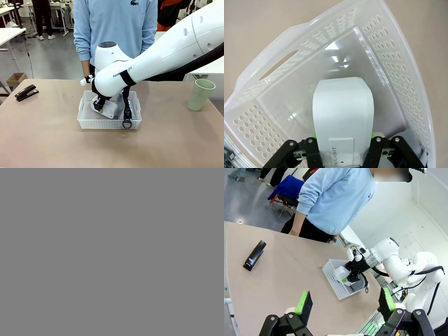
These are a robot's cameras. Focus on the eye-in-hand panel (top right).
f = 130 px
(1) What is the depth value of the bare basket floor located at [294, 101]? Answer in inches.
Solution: About 7.1 in from the camera.
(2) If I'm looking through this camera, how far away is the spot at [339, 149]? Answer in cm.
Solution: Depth: 9.5 cm.
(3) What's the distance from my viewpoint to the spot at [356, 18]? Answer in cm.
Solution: Somewhere near 12.4 cm.
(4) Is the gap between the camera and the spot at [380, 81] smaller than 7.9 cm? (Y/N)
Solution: N.
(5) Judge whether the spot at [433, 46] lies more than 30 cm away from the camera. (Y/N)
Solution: N.
